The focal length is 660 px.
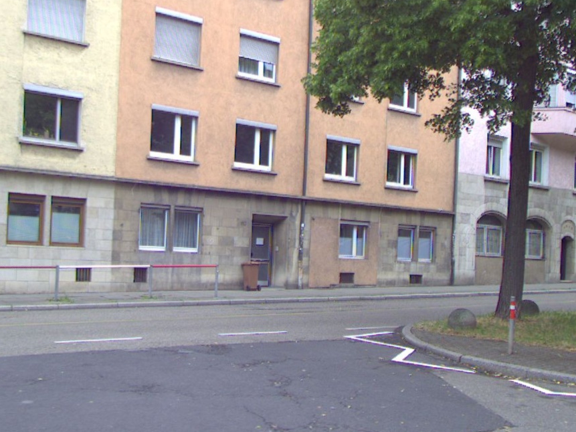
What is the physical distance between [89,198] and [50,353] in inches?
430

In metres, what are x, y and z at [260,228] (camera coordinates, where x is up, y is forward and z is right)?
(-0.41, 23.03, -1.00)

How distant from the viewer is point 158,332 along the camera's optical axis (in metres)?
10.6

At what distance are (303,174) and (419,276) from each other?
276 inches

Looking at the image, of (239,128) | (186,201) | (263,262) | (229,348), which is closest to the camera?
(229,348)

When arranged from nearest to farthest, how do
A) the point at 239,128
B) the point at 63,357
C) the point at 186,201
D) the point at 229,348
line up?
the point at 63,357
the point at 229,348
the point at 186,201
the point at 239,128

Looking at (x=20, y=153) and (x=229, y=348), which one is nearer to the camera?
(x=229, y=348)

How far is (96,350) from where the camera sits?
8.55 metres

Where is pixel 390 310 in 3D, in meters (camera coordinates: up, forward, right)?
(-2.19, 16.08, 2.39)

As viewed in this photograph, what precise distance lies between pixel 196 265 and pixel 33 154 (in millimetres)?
6075

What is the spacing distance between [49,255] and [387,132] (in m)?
14.1

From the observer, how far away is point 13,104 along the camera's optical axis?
56.6 feet

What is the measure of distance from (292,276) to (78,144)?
878 centimetres

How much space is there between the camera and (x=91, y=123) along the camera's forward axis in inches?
735

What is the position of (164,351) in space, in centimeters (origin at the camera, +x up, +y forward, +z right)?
(-176, 871, -167)

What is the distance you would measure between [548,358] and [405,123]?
725 inches

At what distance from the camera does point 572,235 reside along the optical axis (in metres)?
34.6

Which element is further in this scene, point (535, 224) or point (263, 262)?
point (535, 224)

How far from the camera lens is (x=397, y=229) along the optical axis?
3042 centimetres

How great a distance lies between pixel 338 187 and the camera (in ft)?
80.8

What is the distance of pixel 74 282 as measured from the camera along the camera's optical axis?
717 inches

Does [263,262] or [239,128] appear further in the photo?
[239,128]

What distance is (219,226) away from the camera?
21348mm
